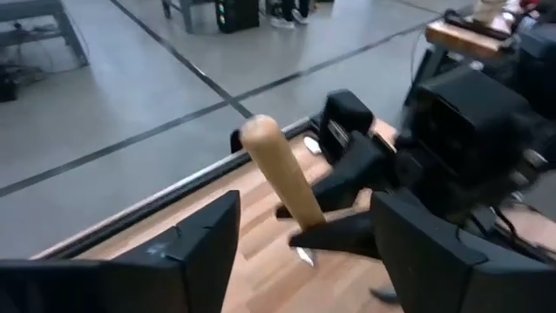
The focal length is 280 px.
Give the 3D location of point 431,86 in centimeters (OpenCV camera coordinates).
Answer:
(9.0, -4.1, 16.4)

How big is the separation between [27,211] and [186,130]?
999 millimetres

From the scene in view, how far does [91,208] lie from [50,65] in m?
1.746

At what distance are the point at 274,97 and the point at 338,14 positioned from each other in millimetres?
2380

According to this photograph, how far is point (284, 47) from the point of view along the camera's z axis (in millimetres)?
3119

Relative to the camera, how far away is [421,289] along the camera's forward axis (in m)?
0.074

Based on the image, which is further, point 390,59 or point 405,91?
point 390,59

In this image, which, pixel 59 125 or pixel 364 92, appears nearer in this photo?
pixel 59 125

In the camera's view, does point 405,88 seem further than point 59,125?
Yes

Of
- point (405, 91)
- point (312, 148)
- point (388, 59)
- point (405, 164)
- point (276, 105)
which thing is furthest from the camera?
point (388, 59)

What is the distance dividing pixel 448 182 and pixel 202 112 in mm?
2188

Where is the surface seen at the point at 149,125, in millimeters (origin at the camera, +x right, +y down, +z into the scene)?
(-947, -224, 2075)

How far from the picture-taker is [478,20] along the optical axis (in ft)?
4.483

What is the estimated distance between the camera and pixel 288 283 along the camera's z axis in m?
0.452

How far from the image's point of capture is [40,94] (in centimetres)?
226.4

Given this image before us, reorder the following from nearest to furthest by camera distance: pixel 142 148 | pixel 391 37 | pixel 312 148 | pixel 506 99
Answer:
pixel 506 99 → pixel 312 148 → pixel 142 148 → pixel 391 37

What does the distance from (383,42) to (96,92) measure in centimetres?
309.4

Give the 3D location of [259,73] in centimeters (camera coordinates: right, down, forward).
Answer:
(-17.9, -78.5, 268.6)

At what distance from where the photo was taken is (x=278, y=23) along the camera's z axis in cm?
352.6

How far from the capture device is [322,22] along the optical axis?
375.5 centimetres

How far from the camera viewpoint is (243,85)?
2.520m

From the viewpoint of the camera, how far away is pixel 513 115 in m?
0.143

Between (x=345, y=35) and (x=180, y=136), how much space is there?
8.254 feet
